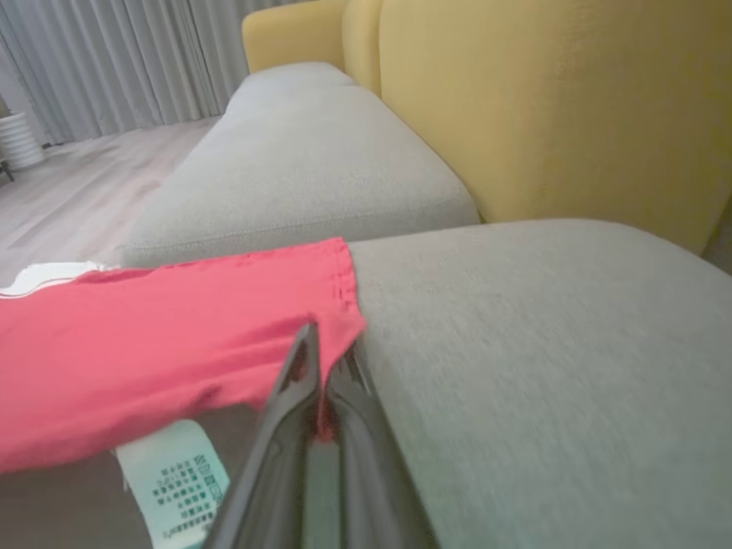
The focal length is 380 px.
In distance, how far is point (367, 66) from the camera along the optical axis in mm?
1530

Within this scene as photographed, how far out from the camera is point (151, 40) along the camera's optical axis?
2.948 metres

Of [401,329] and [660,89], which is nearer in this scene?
[401,329]

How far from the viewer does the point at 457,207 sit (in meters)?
0.566

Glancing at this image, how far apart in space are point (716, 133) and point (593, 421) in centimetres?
47.6

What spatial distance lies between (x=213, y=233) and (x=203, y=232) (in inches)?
0.61

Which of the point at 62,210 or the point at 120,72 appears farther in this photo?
the point at 120,72

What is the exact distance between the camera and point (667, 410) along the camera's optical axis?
0.206 metres

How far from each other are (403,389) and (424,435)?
31 mm

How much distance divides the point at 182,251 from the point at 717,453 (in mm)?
555

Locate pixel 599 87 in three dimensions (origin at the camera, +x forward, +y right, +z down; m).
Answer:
(0.448, 0.253, -0.203)

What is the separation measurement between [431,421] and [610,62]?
44.1cm

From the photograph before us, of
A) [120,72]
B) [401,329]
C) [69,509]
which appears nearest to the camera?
[69,509]

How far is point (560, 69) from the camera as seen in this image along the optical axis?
0.453 m

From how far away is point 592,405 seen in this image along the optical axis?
0.685 feet

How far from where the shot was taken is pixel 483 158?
2.011 feet

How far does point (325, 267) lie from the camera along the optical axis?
328 millimetres

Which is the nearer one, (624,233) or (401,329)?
(401,329)

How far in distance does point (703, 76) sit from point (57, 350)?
682 millimetres

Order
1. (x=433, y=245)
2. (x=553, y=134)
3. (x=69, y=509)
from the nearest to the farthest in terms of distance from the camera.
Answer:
(x=69, y=509) < (x=433, y=245) < (x=553, y=134)

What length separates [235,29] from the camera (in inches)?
118.99

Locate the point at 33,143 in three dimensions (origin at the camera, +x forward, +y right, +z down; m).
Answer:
(2.555, -2.472, -0.994)

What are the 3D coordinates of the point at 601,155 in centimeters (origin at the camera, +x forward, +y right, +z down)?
(48.7, 27.9, -14.1)
